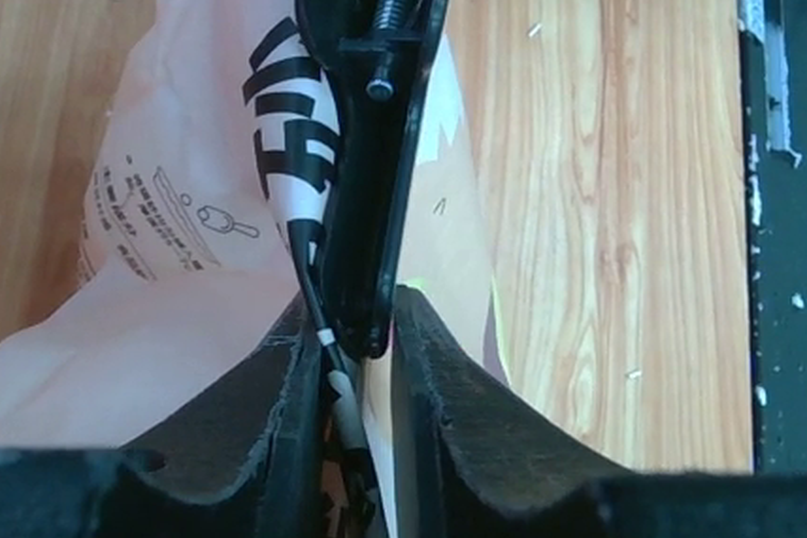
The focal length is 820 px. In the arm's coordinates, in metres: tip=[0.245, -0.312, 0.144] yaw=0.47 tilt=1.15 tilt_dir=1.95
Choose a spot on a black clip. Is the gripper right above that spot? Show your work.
Black clip: pixel (368, 127)
Where the gripper would land: (359, 303)
Error right in the image: about -0.005 m
Error up in the image: about 0.023 m
Image right, in the arm's axes = (cos(yaw), sin(yaw)) = (cos(0.47), sin(0.47)) = (0.892, 0.453)
Image up, in the arm's axes = (-sin(yaw), cos(yaw)) = (-0.453, 0.892)
Move = error right * image right + error up * image up = -0.005 * (0.892, 0.453) + 0.023 * (-0.453, 0.892) = (-0.015, 0.018) m
Goal = tip + move = (0.245, -0.312) + (-0.015, 0.018) = (0.230, -0.294) m
Length of the move = sqrt((-0.015)^2 + 0.018^2) = 0.023 m
Lined up (within 0.02 m)? 0.023 >= 0.02, so no
